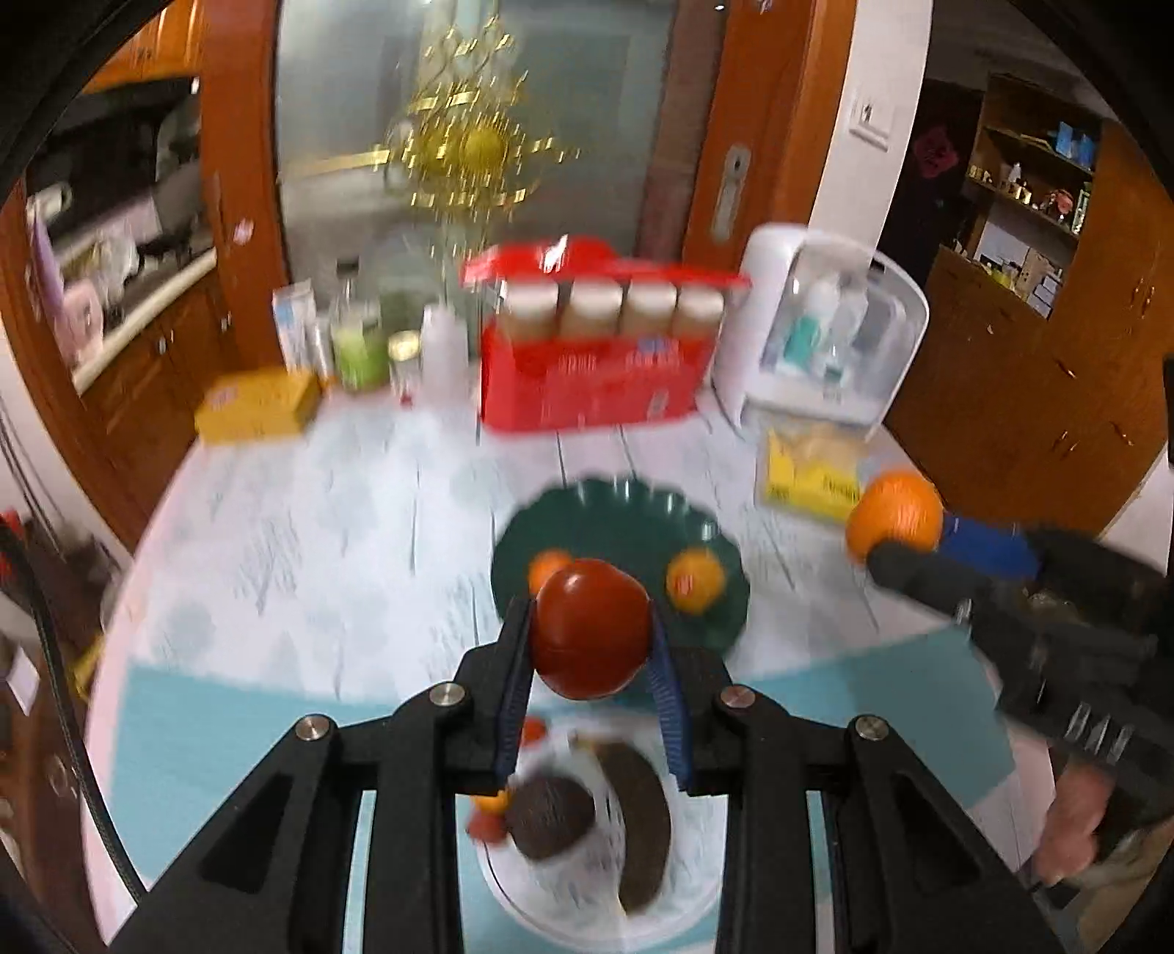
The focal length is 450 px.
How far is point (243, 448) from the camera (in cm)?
48.4
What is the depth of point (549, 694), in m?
0.343
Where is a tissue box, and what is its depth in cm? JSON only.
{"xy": [271, 402], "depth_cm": 48.3}
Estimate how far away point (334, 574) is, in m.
0.389
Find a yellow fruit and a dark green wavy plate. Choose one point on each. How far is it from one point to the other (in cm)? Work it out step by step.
Yellow fruit: pixel (695, 581), depth ≈ 37.7 cm
Dark green wavy plate: pixel (633, 525), depth ≈ 46.5 cm
Offset across the image ≈ 6.3 cm
Depth offset = 46.5 − 37.7 = 8.8 cm
Distance = √(offset across the image² + depth offset²) = √(6.3² + 8.8²) = 10.8 cm
